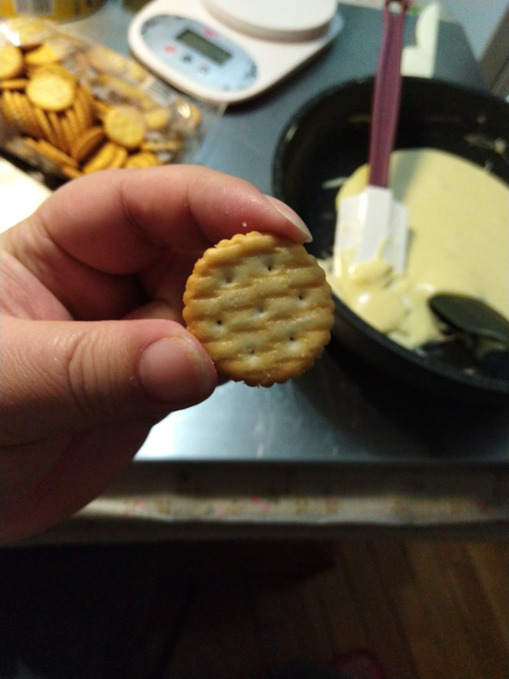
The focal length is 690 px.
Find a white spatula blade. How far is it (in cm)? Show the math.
Location: (373, 226)
Edge pixels: (348, 196), (404, 267)
Span in the image = √((404 − 348)² + (267 − 196)²) = 90 px
Actual span ≈ 6.2 cm
Distance from the camera = focal length × actual span / span in the image = 690 × 6.2 / 90 = 47.5 cm
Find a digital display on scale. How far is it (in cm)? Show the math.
Location: (203, 46)
Edge pixels: (181, 33), (227, 60)
Span in the image = √((227 − 181)² + (60 − 33)²) = 53 px
Actual span ≈ 4.4 cm
Distance from the camera = focal length × actual span / span in the image = 690 × 4.4 / 53 = 57.3 cm
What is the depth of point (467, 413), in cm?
41.9
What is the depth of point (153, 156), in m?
0.482
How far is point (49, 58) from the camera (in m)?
0.494
